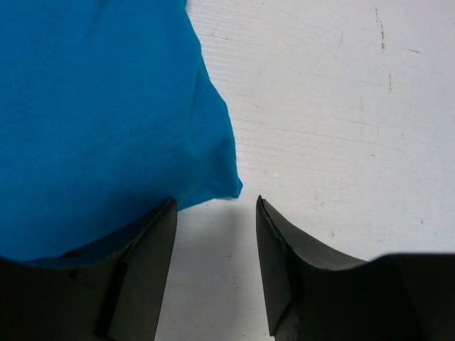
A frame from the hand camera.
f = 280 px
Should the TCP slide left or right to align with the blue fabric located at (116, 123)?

Left.

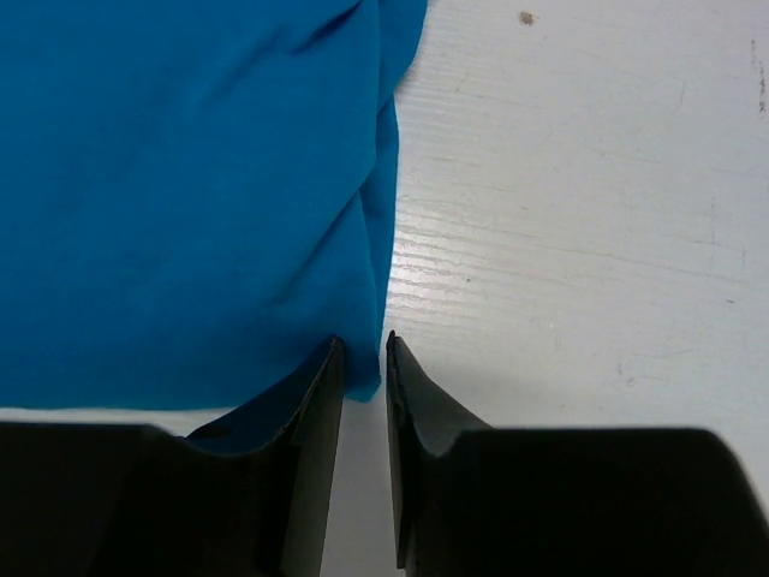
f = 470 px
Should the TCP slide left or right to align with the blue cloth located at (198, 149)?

Left.

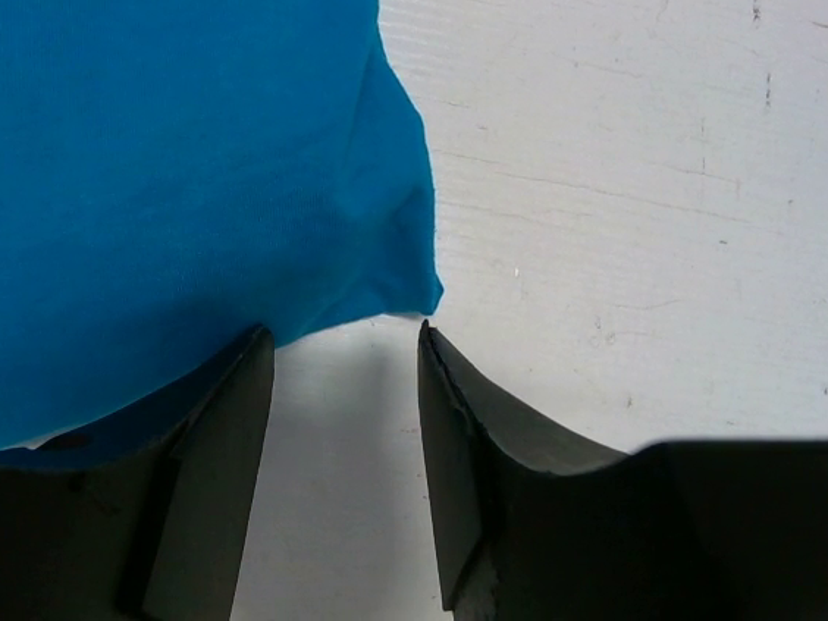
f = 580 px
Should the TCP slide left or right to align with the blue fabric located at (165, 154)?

Left.

